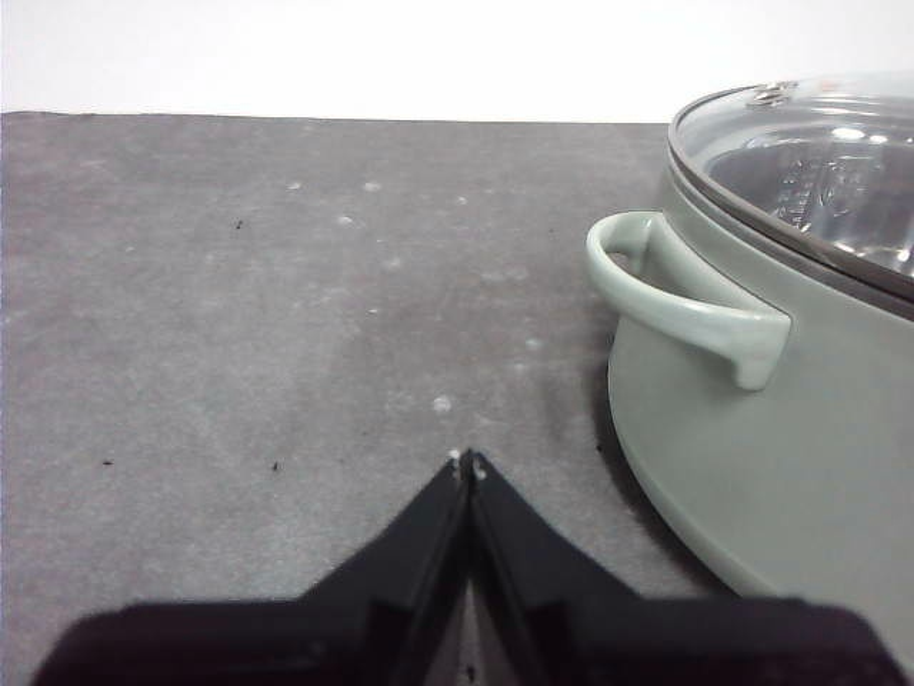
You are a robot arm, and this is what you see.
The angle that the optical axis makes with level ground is 35 deg.
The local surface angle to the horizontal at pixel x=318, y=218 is 0 deg.
